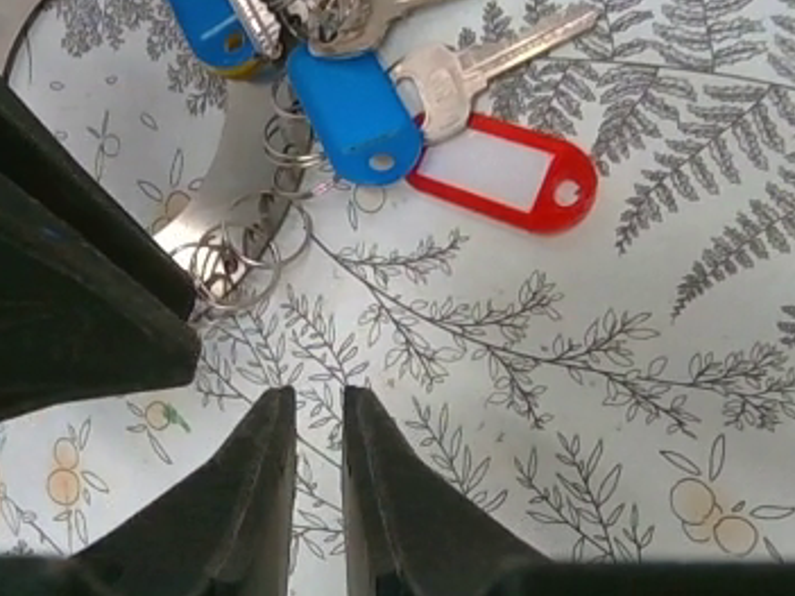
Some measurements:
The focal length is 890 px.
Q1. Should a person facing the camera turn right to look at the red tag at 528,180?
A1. no

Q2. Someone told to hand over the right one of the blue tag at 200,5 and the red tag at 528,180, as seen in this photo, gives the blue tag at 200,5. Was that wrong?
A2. yes

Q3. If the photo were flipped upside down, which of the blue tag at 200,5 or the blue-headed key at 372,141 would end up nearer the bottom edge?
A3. the blue tag

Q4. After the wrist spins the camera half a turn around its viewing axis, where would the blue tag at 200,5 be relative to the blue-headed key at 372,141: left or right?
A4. right

